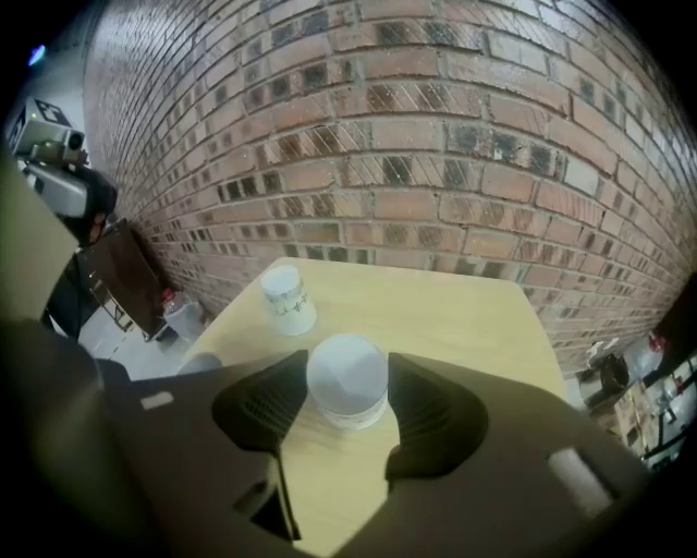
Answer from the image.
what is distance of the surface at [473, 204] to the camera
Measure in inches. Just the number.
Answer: 9.4
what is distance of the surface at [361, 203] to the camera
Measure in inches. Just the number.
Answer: 11.8
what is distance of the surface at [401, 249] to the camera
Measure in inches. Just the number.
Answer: 13.2
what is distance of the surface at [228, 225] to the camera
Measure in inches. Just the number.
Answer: 17.0
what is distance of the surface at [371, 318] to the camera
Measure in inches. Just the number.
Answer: 10.1
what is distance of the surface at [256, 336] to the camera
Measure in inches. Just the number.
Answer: 9.5
